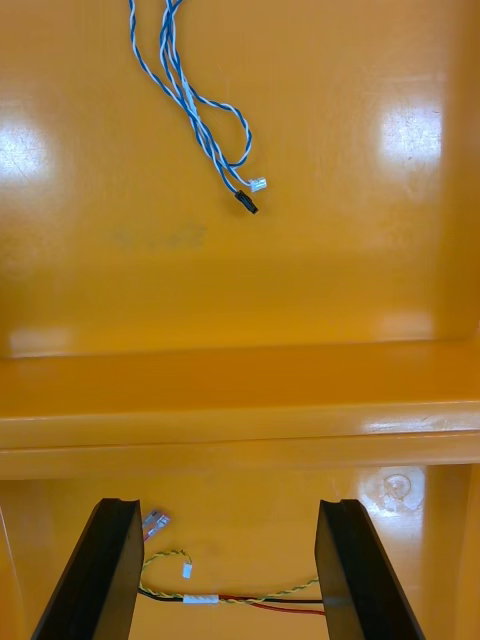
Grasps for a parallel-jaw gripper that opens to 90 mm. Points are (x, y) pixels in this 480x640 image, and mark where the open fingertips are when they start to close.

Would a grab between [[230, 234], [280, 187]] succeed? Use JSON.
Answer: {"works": true}

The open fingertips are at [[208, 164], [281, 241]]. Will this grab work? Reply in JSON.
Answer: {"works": true}

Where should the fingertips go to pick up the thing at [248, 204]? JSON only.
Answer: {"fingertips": [[228, 220], [265, 183]]}

